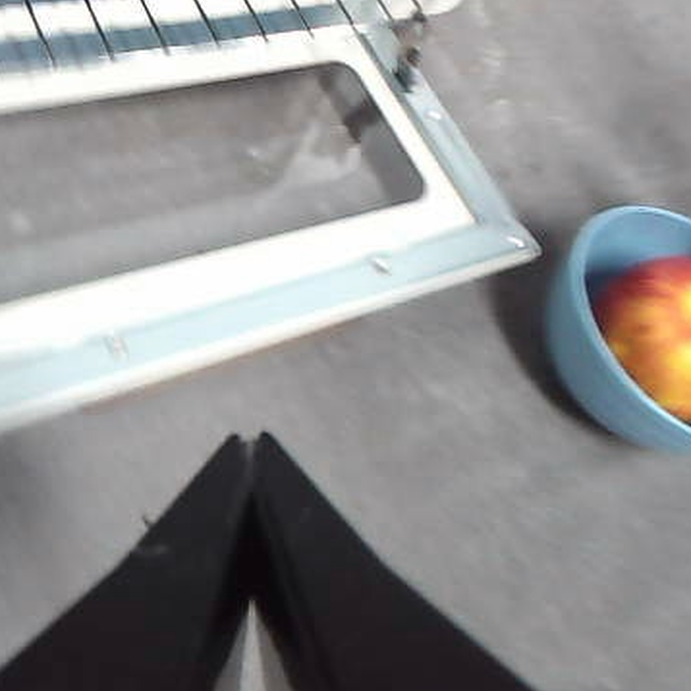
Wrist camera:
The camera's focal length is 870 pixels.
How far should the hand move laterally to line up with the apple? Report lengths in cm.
Maybe 18.8 cm right.
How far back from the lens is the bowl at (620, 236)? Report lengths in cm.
Roughly 43.1 cm.
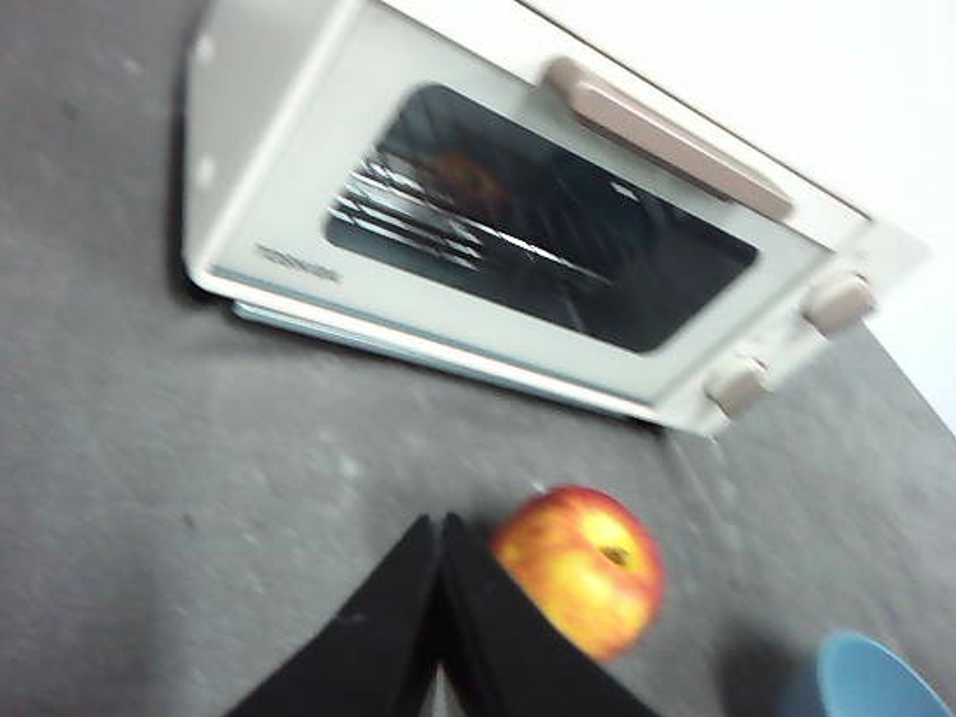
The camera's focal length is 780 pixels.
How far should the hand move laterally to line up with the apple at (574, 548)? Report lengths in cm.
Maybe 5.4 cm right.
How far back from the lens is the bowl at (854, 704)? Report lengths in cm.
Roughly 42.5 cm.
